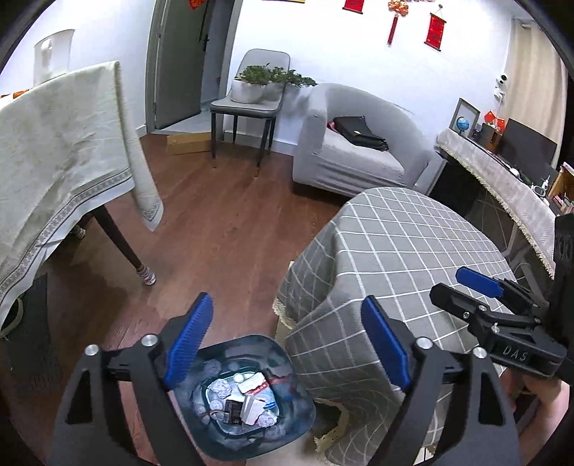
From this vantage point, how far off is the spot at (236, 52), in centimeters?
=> 117.7 centimeters.
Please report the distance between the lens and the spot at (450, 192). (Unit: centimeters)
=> 131.2 centimeters.
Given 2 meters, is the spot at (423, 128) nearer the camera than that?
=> Yes.
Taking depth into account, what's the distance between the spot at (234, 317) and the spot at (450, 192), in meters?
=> 1.668 meters.
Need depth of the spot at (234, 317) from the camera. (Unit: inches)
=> 27.1 inches.
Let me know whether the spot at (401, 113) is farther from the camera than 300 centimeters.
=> No.
